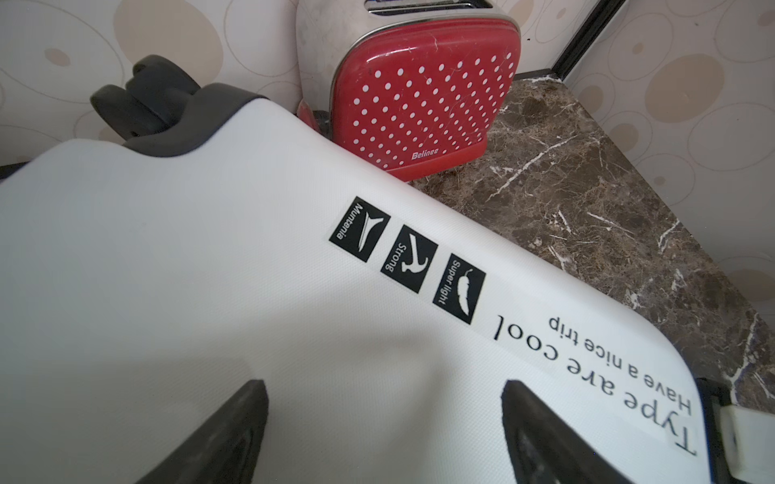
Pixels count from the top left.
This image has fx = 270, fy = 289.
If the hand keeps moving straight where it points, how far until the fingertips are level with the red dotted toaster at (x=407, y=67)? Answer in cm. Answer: Around 25.0 centimetres forward.
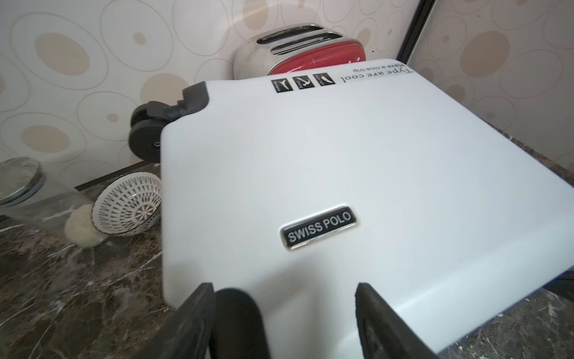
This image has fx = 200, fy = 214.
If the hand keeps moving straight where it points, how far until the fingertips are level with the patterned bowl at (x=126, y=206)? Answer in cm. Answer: Around 24.9 centimetres forward.
